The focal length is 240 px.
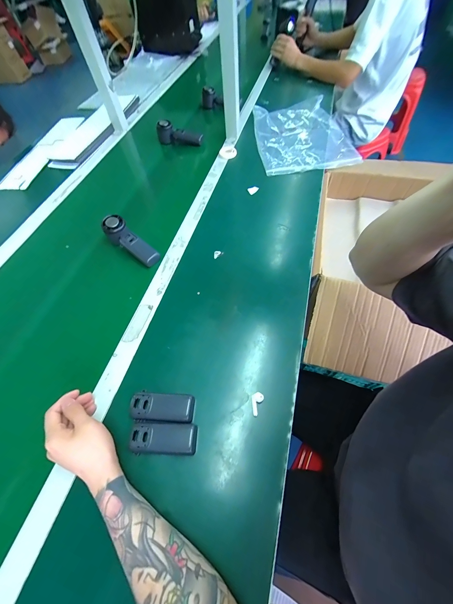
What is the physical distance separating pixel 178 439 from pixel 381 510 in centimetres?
26.4

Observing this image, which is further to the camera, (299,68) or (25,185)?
(299,68)

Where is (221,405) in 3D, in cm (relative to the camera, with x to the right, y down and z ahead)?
(-0.8, 17.3, 40.9)

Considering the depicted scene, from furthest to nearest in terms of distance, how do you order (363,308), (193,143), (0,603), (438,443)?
(193,143) → (363,308) → (0,603) → (438,443)

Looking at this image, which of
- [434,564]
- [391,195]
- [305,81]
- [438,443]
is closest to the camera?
[434,564]

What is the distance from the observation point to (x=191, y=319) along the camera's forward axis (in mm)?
489

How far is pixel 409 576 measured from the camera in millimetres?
211

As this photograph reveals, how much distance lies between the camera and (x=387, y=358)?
52.0cm

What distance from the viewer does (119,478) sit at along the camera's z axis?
33.1 centimetres

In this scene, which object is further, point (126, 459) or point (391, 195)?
point (391, 195)

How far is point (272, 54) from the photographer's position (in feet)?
3.594

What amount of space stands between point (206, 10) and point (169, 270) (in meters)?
1.882

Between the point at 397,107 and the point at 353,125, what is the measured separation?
1.008 m

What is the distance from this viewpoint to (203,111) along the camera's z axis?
3.291ft

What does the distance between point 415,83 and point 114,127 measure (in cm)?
221.2

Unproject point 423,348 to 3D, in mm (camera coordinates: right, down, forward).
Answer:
(407, 95, 505)

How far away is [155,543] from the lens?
28.7 centimetres

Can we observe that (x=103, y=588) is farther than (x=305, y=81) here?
No

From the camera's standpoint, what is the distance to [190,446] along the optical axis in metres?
0.367

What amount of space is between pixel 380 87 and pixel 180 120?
1.057 m

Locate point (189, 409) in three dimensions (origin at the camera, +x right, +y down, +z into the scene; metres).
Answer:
(-0.059, 0.172, 0.391)

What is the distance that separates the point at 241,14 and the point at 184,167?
1.708 metres

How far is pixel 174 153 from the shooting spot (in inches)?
34.48
